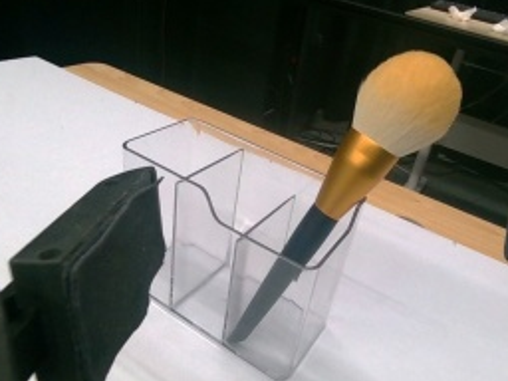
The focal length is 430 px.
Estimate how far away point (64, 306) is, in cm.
6.2
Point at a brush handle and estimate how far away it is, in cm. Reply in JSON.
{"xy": [318, 225], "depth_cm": 23.1}
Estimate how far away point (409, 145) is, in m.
0.214
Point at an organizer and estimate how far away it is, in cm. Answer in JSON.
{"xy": [235, 191], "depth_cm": 28.0}
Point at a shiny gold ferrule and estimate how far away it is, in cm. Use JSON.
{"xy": [364, 161], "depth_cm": 21.9}
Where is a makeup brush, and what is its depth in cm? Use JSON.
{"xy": [411, 90], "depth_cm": 20.5}
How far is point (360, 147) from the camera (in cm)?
21.9
